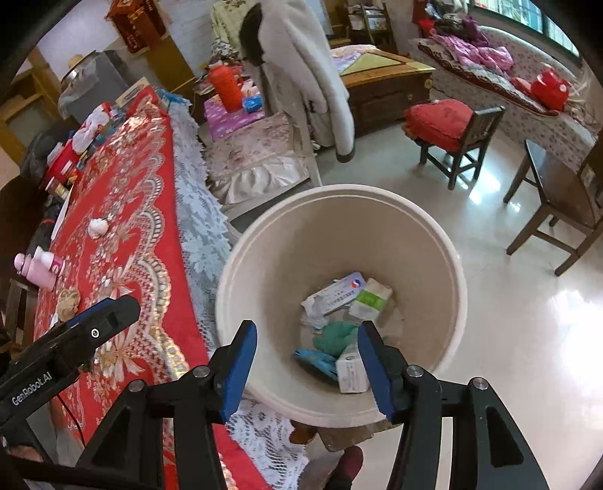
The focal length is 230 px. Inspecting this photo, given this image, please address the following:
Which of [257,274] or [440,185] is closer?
[257,274]

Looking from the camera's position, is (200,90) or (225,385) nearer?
(225,385)

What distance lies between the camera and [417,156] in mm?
1142

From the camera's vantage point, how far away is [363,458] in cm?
60.4

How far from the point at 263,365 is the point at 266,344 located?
5.5 centimetres

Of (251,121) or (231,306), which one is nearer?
(231,306)

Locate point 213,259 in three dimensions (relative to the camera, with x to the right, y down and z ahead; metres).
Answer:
(-0.148, -0.015, 0.368)

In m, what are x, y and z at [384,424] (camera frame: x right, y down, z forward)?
(0.154, 0.295, 0.348)

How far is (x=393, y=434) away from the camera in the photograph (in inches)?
25.49

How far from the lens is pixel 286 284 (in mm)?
379

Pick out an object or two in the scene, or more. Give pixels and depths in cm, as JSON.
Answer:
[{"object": "round cream plastic bin", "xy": [458, 302], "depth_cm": 18.2}, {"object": "white-and-green plastic packet", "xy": [371, 300], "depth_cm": 39.9}]

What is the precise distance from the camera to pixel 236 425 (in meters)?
0.179

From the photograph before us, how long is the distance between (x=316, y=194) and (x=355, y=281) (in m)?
0.207

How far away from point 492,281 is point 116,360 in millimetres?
1209

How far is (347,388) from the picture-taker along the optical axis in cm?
26.9

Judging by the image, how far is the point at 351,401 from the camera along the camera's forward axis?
22.0 centimetres

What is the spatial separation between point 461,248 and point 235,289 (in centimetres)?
101.1

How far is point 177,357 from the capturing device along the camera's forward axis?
7.43 inches
